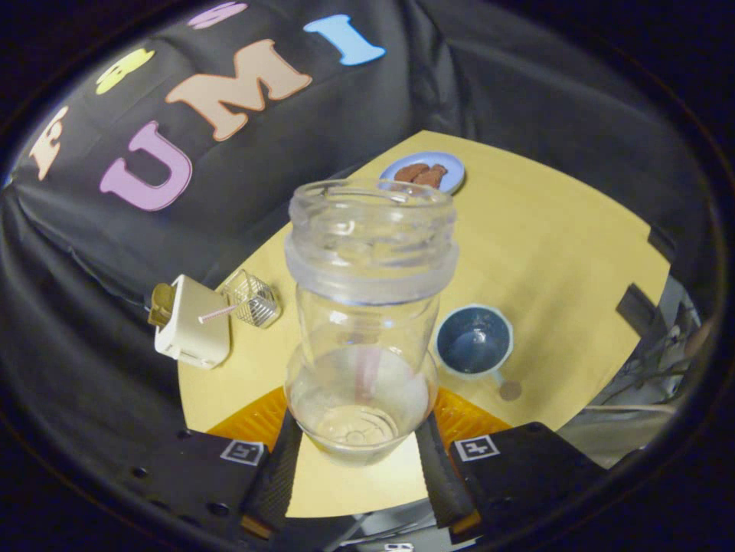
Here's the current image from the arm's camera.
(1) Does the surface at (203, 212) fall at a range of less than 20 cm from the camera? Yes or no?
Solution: no
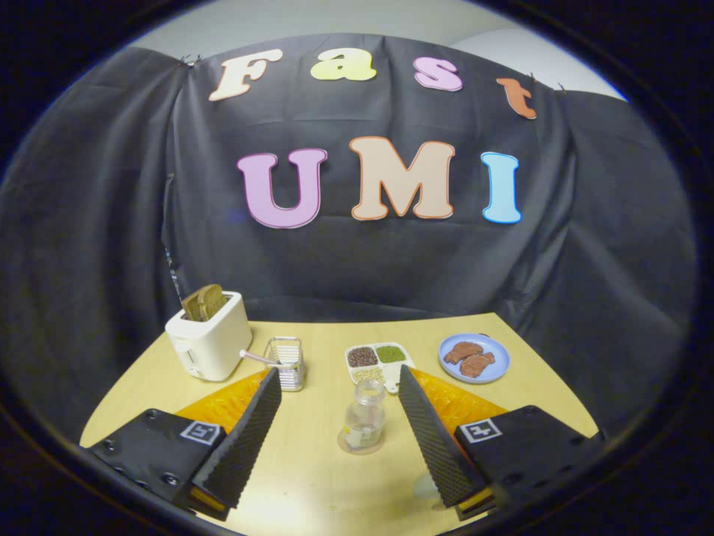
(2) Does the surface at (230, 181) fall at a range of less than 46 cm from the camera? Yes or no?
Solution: no
